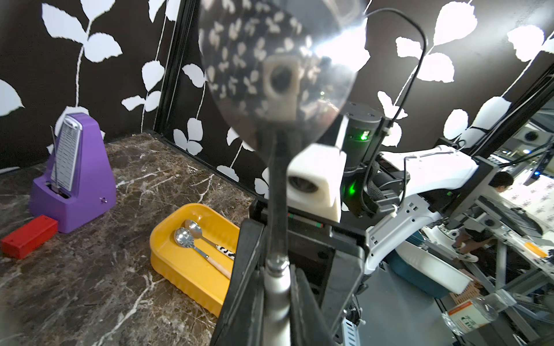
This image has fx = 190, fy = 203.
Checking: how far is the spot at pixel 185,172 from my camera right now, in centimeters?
Close to 66.1 centimeters.
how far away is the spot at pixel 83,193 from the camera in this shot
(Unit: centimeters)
Close to 36.2 centimeters.
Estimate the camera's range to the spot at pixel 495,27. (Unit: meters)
Maybe 0.498 meters.
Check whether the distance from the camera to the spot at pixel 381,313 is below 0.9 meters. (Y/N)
Y
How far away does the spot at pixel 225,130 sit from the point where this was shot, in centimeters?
It's about 77.3 centimeters away.
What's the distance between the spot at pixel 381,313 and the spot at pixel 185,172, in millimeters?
My estimate is 721 millimeters.
